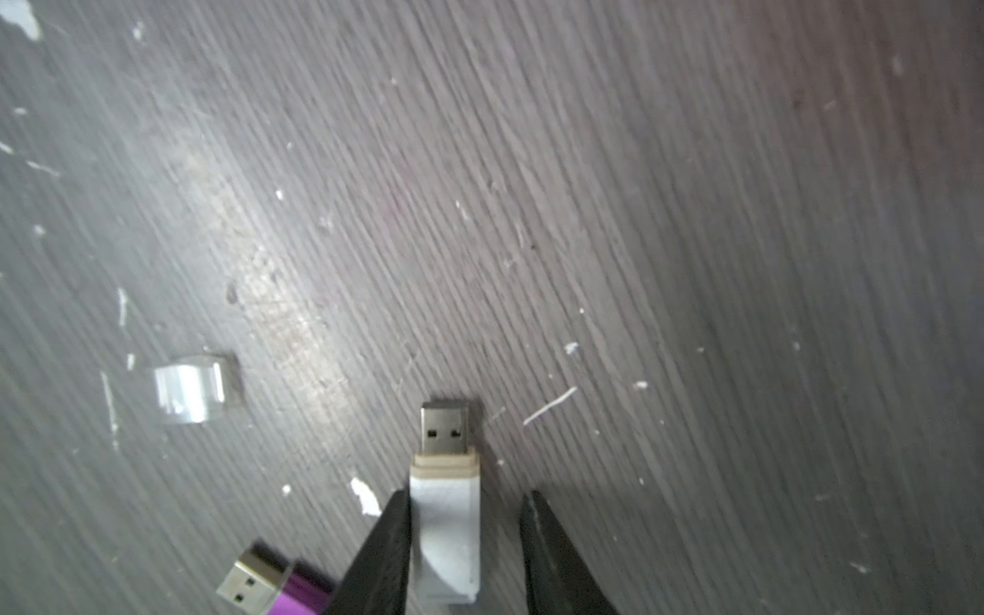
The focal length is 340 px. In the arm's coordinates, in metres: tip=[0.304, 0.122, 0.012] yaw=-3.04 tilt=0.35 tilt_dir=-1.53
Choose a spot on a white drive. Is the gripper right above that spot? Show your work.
White drive: pixel (446, 527)
Going straight down, the gripper lands at: (476, 507)
Gap right in the picture ≈ -0.008 m
Gap up in the picture ≈ 0.001 m
Picture right, in the arm's axes = (cos(yaw), sin(yaw)) = (cos(-3.04), sin(-3.04)) = (-0.995, -0.101)
Picture up, in the arm's axes = (-sin(yaw), cos(yaw)) = (0.101, -0.995)
Move = gap right * picture right + gap up * picture up = -0.008 * (-0.995, -0.101) + 0.001 * (0.101, -0.995) = (0.008, 0.000) m
Target = tip + move = (0.304, 0.122) + (0.008, 0.000) = (0.312, 0.122) m
Distance to move = sqrt(0.008^2 + 0.000^2) = 0.008 m
Lined up (within 0.02 m)? 0.008 < 0.02, so yes
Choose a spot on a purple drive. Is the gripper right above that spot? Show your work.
Purple drive: pixel (298, 590)
Going straight down, the gripper lands at: (476, 507)
Gap right in the picture ≈ -0.050 m
Gap up in the picture ≈ -0.023 m
Picture right, in the arm's axes = (cos(yaw), sin(yaw)) = (cos(-3.04), sin(-3.04)) = (-0.995, -0.101)
Picture up, in the arm's axes = (-sin(yaw), cos(yaw)) = (0.101, -0.995)
Move = gap right * picture right + gap up * picture up = -0.050 * (-0.995, -0.101) + (-0.023) * (0.101, -0.995) = (0.047, 0.028) m
Target = tip + move = (0.304, 0.122) + (0.047, 0.028) = (0.351, 0.150) m
Distance to move = sqrt(0.047^2 + 0.028^2) = 0.055 m
Lined up (within 0.02 m)? 0.055 >= 0.02, so no
